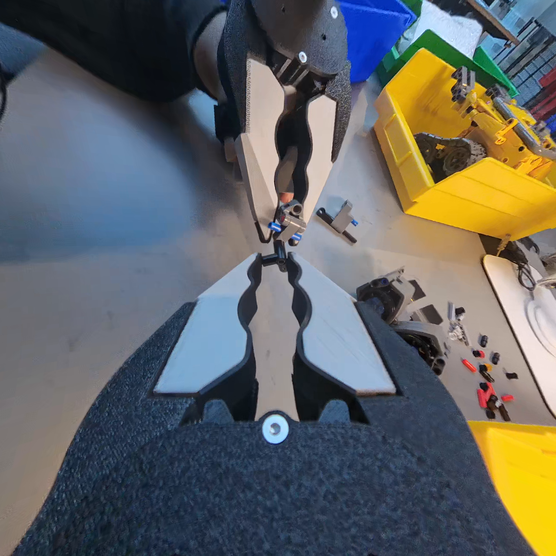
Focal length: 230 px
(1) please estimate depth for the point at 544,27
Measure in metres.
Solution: 3.331 m.
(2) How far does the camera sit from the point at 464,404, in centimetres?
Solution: 22.5 cm.
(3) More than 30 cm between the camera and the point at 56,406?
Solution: No.
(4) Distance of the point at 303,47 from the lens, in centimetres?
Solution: 14.2 cm.
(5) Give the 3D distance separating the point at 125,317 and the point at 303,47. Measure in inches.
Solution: 7.8 in.
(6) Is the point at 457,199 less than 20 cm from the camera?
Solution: No.
